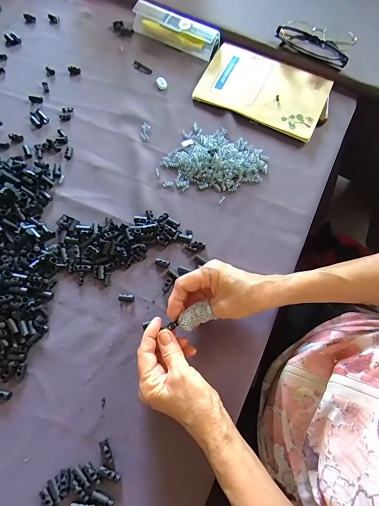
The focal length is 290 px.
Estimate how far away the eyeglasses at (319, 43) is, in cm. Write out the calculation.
Edge pixels: (276, 29), (348, 60)
Physical size ≈ 13.4 cm
Apparent size = √((348 − 276)² + (60 − 29)²) = 78 px
Distance = focal length × physical size / apparent size = 290 × 13.4 / 78 = 49.8 cm
